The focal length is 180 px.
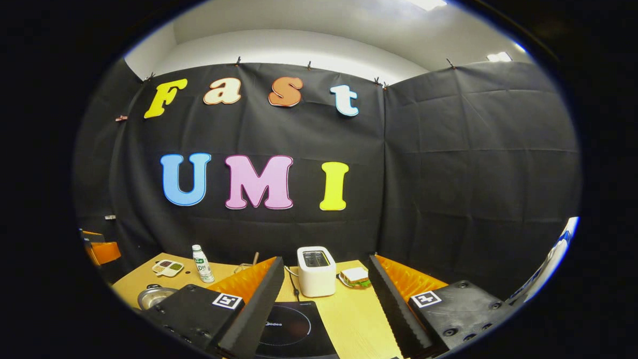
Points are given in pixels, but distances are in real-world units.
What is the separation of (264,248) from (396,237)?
2.840 ft

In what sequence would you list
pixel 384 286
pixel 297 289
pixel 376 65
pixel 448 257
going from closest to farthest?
pixel 384 286, pixel 297 289, pixel 448 257, pixel 376 65

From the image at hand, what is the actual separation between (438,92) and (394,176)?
0.80 metres

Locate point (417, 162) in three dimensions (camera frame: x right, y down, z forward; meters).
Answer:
(0.655, -0.131, 1.013)

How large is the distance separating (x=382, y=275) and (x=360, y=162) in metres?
1.07

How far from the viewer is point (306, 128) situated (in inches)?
41.20

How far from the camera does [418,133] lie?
3.329 ft

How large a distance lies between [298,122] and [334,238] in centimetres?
86.6

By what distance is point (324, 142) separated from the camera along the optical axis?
1068 millimetres

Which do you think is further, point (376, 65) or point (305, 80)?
point (376, 65)

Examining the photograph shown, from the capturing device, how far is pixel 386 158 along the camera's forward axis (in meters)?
1.21

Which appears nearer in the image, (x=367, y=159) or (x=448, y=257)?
(x=448, y=257)

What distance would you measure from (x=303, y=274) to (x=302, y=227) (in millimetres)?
473

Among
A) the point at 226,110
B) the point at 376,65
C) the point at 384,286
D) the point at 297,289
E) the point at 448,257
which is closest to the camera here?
the point at 384,286

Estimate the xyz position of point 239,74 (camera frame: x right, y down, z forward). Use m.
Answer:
(-0.590, -0.869, 0.935)

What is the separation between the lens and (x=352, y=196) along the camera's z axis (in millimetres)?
1086

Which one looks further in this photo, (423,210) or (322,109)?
(322,109)

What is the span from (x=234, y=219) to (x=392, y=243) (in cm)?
103.9

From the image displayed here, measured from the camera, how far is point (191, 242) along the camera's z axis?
76.8cm

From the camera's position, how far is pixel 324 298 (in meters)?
0.50

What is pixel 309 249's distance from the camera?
2.280 ft

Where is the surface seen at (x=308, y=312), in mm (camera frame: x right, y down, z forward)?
(-37, 454, 371)

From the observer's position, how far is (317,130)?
1.06 meters
